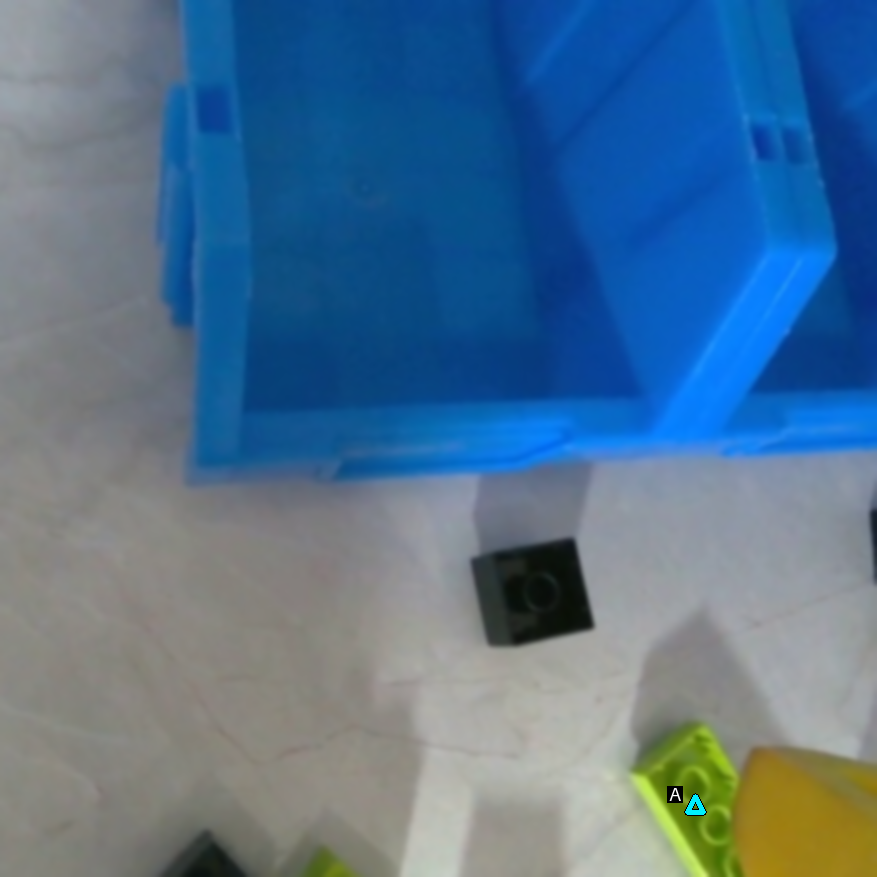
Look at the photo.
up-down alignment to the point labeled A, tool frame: Down by 14.7cm
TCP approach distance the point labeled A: 13.2cm
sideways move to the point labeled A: Right by 12.6cm
